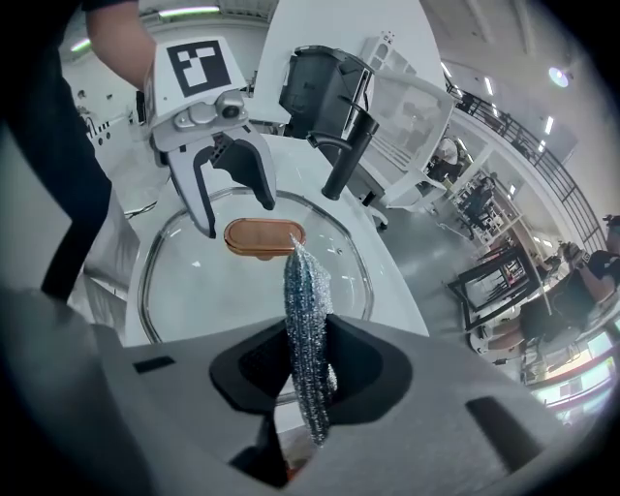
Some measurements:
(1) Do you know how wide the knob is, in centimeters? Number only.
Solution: 3.8
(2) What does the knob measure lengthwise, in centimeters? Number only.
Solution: 7.4
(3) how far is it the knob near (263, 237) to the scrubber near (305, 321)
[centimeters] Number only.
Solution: 7.9
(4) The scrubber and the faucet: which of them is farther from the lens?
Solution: faucet
